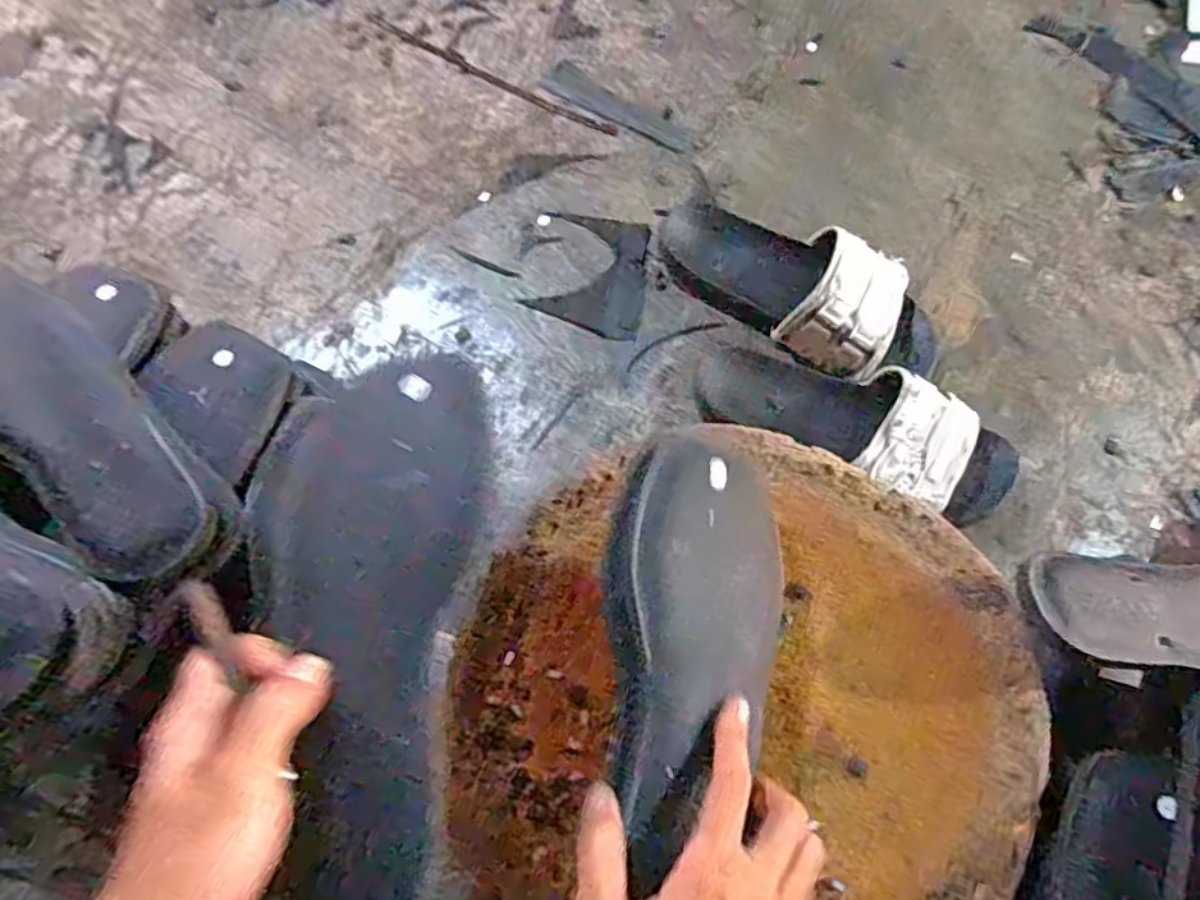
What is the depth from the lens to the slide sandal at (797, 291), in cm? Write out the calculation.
Edge pixels: (672, 209), (933, 366)
Real span across the line of sight ≈ 26.1 cm
Span in the image = √((933 − 672)² + (366 − 209)²) = 305 px
Focal length ≈ 750 px
Distance = focal length × real span ÷ span in the image = 750 × 26.1 ÷ 305 = 64.2 cm
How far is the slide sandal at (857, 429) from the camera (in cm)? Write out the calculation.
Edge pixels: (706, 353), (1013, 482)
Real span across the line of sight ≈ 25.5 cm
Span in the image = √((1013 − 706)² + (482 − 353)²) = 333 px
Distance = focal length × real span ÷ span in the image = 750 × 25.5 ÷ 333 = 57.4 cm
